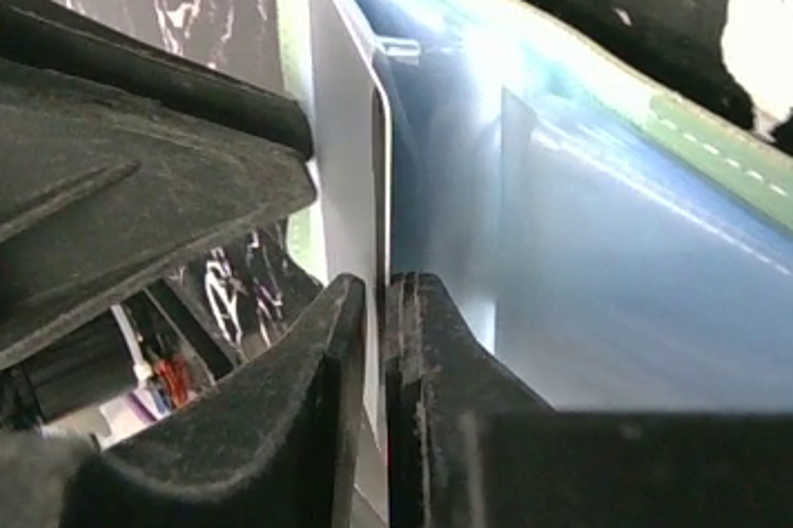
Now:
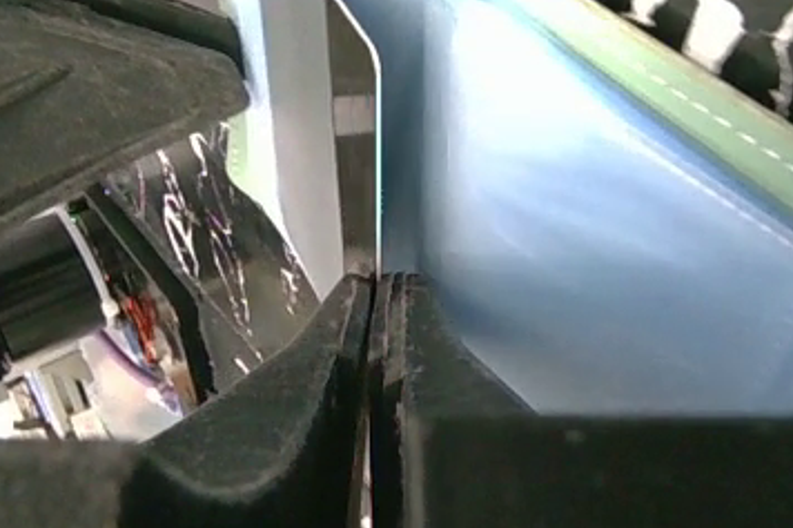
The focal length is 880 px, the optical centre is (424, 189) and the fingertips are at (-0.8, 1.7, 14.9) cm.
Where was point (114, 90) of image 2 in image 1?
[183, 185]
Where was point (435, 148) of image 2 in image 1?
[508, 228]
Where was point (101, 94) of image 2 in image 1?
[169, 190]
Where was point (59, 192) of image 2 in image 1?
[122, 289]
